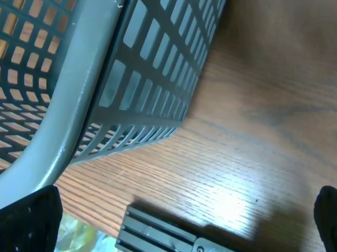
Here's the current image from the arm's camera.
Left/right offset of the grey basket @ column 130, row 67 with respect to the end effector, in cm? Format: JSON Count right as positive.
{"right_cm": -3.3}
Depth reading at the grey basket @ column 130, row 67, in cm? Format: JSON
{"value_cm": 15.4}
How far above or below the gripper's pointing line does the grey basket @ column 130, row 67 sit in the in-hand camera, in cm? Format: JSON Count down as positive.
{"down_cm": -2.6}
